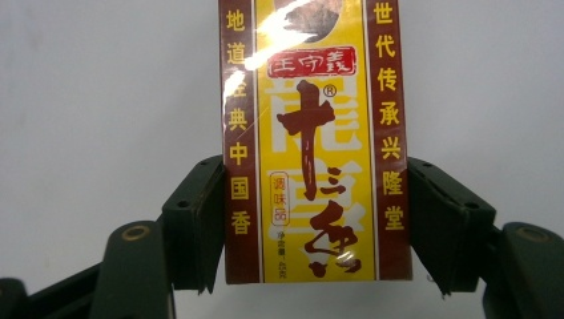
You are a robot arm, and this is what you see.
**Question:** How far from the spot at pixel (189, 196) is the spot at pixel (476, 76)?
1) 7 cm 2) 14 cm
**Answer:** 2

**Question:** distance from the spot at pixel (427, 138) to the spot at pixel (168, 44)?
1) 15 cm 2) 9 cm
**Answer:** 1

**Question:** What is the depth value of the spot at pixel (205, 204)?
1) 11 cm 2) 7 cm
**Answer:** 2

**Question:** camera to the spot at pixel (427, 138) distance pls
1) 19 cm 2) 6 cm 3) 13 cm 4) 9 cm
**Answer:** 3

